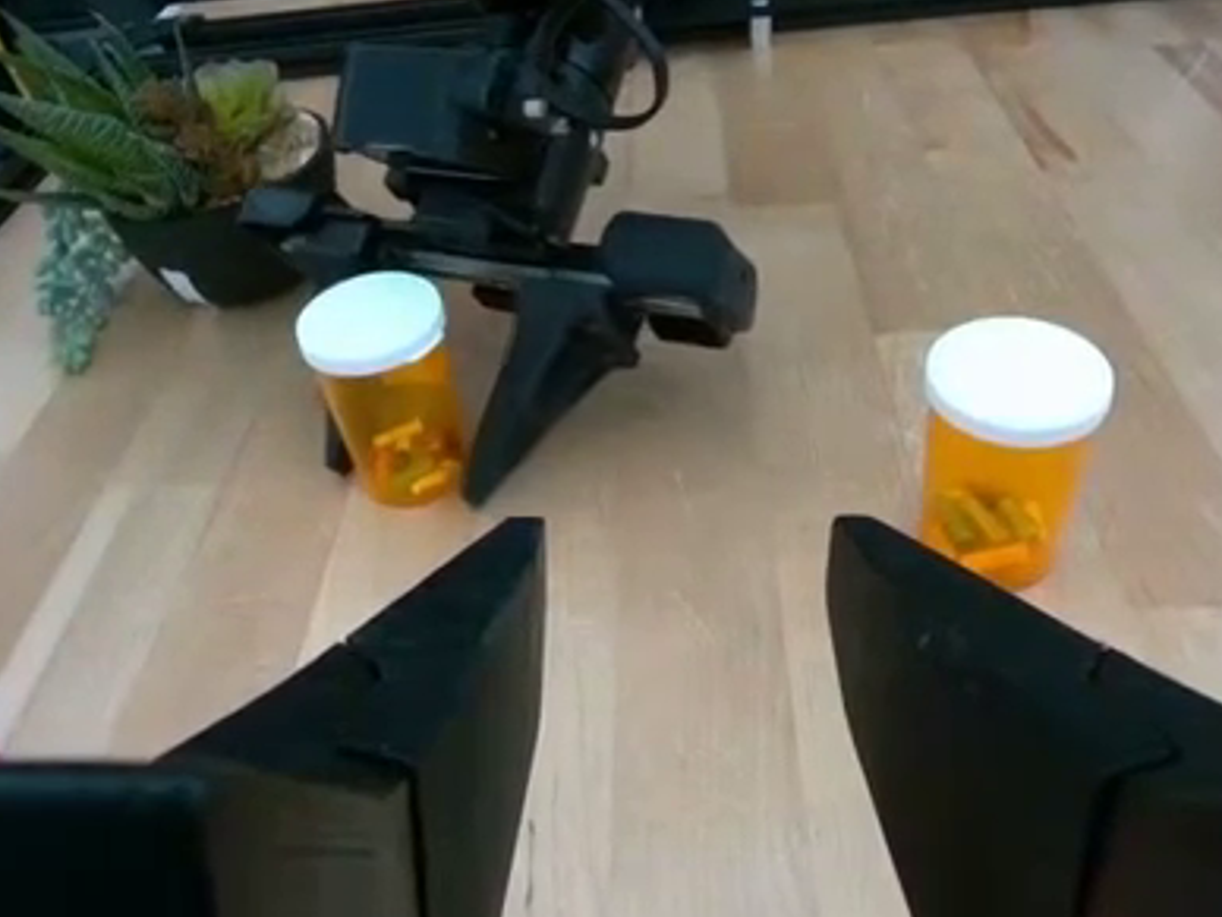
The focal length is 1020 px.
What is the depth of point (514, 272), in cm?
33.5
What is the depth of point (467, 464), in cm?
33.0
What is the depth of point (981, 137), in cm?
48.8
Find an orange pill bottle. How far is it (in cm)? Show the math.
Position in the image: (1022, 379)
Opposite edges: (931, 420), (1082, 475)
Apparent size = sqrt((1082 - 931)^2 + (475 - 420)^2) = 161 px
Actual size ≈ 3.9 cm
Depth = focal length * actual size / apparent size = 1020 * 3.9 / 161 = 24.7 cm
